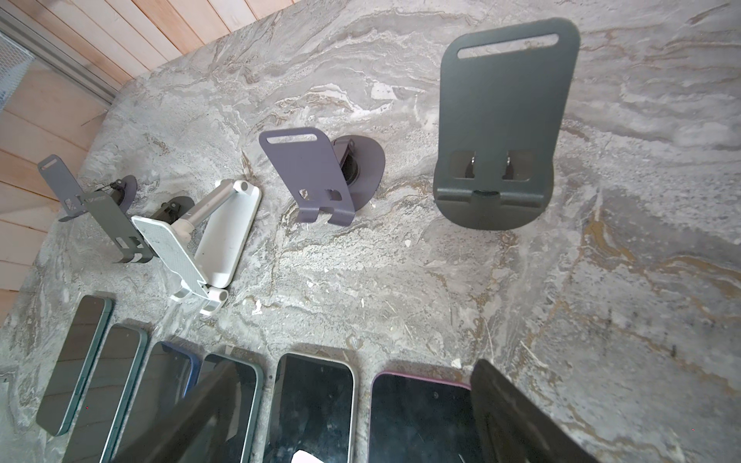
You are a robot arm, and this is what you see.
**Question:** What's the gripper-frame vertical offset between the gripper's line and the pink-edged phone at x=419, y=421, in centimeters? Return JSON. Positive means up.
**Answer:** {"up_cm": -8.6}

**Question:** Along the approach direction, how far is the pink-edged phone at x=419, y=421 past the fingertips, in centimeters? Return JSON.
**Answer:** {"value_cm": 3.1}

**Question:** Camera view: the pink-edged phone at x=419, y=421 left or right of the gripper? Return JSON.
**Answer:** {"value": "right"}

